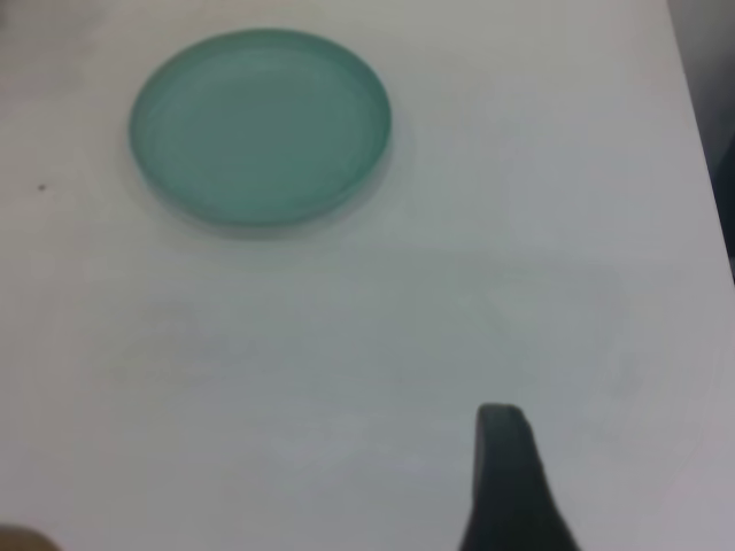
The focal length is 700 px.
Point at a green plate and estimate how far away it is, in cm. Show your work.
Location: (261, 123)
Edges: (129, 127), (391, 127)
Span in the image = 391 - 129 = 262 px
Physical span ≈ 20.2 cm
Depth = focal length * physical span / span in the image = 700 * 20.2 / 262 = 54.0 cm
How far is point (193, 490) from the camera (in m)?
0.42
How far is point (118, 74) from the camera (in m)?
0.59
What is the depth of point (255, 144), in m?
0.55
